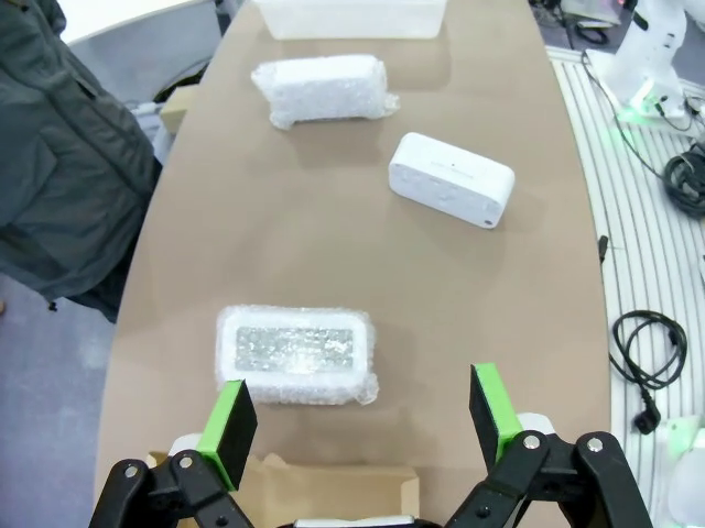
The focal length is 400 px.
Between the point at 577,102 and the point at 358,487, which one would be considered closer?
the point at 358,487

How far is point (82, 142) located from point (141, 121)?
143.8 centimetres

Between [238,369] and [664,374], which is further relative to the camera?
[664,374]

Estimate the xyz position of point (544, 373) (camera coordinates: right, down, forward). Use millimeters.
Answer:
(202, 111, 389)

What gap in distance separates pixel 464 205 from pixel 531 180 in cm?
12.4

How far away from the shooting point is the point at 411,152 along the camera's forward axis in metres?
0.42

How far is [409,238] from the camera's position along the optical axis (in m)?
0.46

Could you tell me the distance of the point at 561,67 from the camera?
0.74 m

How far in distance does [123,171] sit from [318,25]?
1.323 feet

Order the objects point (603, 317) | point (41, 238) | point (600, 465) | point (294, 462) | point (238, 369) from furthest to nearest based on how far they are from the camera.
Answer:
1. point (41, 238)
2. point (603, 317)
3. point (294, 462)
4. point (238, 369)
5. point (600, 465)

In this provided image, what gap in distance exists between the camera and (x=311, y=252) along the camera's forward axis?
0.46 m

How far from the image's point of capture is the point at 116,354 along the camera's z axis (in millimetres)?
432

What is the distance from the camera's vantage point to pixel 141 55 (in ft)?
7.01

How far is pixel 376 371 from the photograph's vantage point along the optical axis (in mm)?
406

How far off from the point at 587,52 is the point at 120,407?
3.707 ft

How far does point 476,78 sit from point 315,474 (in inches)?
22.83

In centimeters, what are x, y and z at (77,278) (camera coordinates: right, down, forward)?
(-46.9, 1.5, 56.1)

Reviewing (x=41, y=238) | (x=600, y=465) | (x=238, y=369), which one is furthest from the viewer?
(x=41, y=238)

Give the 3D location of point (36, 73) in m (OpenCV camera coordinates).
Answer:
(-0.441, -0.272, 0.374)

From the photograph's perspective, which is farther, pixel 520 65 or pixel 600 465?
pixel 520 65

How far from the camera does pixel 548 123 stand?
512mm

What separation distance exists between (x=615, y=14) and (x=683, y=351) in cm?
258.5

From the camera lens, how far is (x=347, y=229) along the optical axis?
0.47 metres
